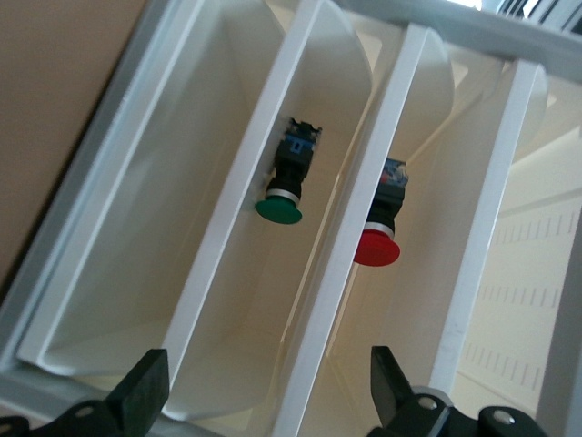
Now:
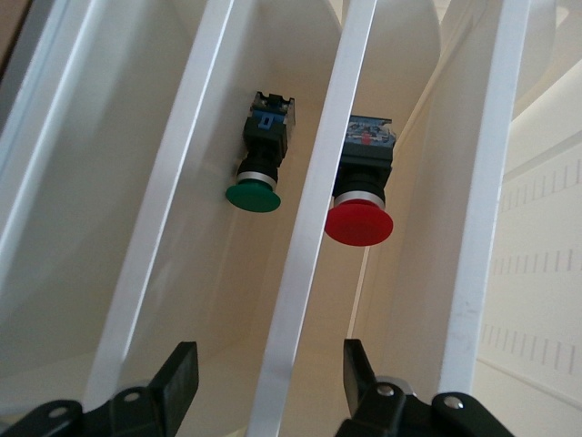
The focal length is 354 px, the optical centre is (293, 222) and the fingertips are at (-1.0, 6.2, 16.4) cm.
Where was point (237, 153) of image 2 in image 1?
[267, 169]
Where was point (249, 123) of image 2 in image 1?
[282, 146]
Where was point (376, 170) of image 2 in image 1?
[390, 205]
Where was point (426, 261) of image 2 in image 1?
[424, 286]
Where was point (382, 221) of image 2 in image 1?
[391, 249]
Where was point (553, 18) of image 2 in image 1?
[545, 102]
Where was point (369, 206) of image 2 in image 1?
[382, 236]
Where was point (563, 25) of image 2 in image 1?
[551, 107]
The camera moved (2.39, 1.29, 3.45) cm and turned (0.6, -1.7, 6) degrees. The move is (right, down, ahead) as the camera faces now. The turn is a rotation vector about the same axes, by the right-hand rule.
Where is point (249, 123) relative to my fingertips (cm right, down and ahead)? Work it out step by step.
Match in image 1: (282, 146)
Lens distortion: small
Corrected for the turn = (282, 146) rotated by (-0.6, 1.7, -6) degrees = (285, 151)
Disparity in x = 285 - 249 = 36 px
Pixels from centre = 285 - 293 = -8 px
Depth = (focal length * move right - pixels from centre * move ahead) / disparity = (354 * 2.39 - (-8) * 3.45) / 36 = (846.06 - (-27.6)) / 36 = 873.66 / 36 = 24.3 cm
Right of the camera = (x - centre x) * depth / focal length = (249 - 293) * 24.3 / 354 = -3.0 cm
Down from the camera = (y - centre y) * depth / focal length = (123 - 222) * 24.3 / 354 = -6.8 cm
From the fingertips = (right, down, depth) - fingertips = (-3.0, -6.8, 24.3) - (-1.0, 6.2, 16.4) = (-2.0, -13.0, 7.9) cm
Would closing now pinch that exact spot? no
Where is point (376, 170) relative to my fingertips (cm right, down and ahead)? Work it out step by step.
Match in image 1: (390, 205)
Lens distortion: small
Corrected for the turn = (390, 205) rotated by (-0.6, 1.7, -6) degrees = (399, 198)
Disparity in y = 198 - 170 = 28 px
Pixels from centre = 198 - 222 = -24 px
Depth = (focal length * move down - pixels from centre * move ahead) / disparity = (354 * 1.29 - (-24) * 3.45) / 28 = (456.66 - (-82.8)) / 28 = 539.46 / 28 = 19.3 cm
Right of the camera = (x - centre x) * depth / focal length = (376 - 293) * 19.3 / 354 = 4.5 cm
Down from the camera = (y - centre y) * depth / focal length = (170 - 222) * 19.3 / 354 = -2.8 cm
From the fingertips = (right, down, depth) - fingertips = (4.5, -2.8, 19.3) - (-1.0, 6.2, 16.4) = (5.5, -9.0, 2.9) cm
Would closing now pinch that exact spot? no
